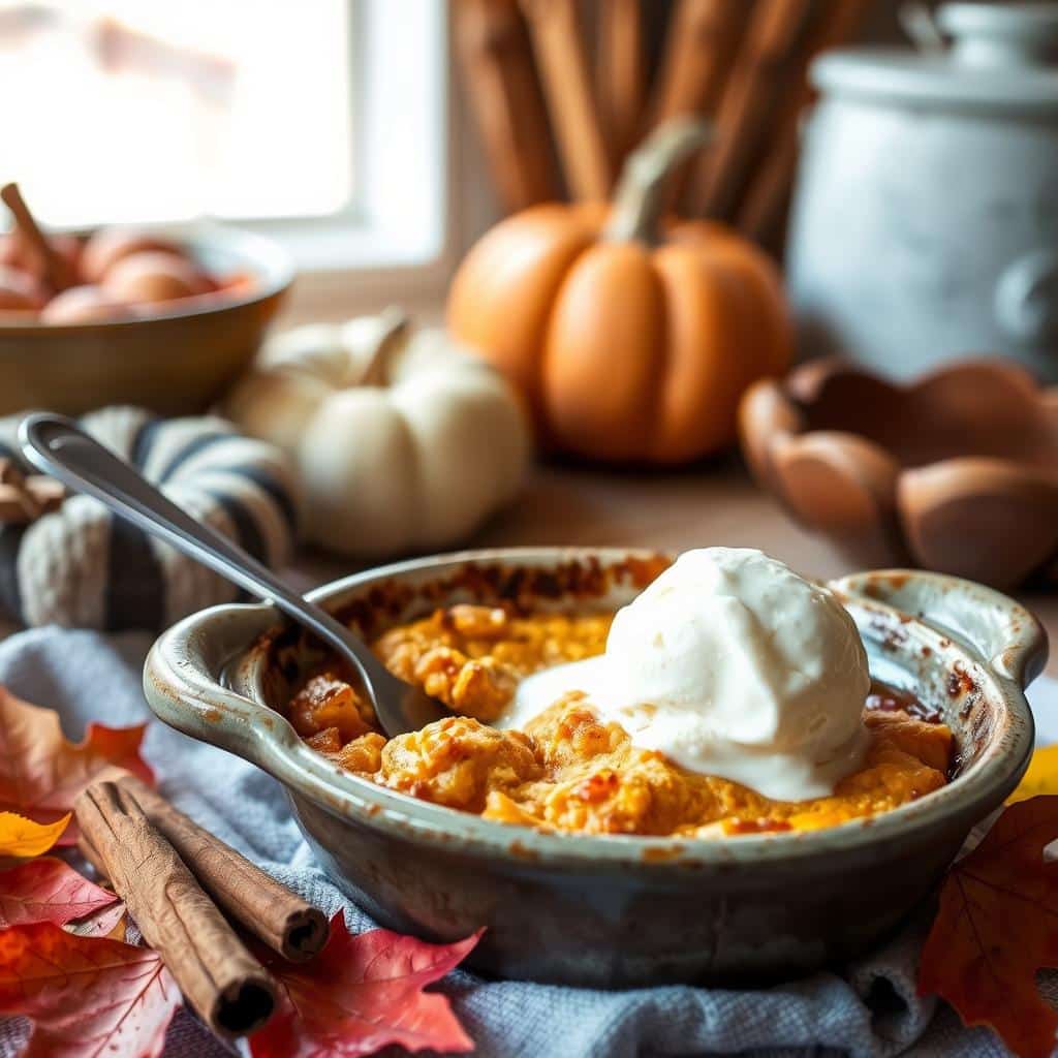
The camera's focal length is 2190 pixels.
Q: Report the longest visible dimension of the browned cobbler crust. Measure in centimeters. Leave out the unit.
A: 13.2
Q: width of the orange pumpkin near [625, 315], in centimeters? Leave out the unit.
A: 12.4
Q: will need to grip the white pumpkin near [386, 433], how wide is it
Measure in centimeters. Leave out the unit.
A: 9.3
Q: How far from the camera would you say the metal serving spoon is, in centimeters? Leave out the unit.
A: 49.5
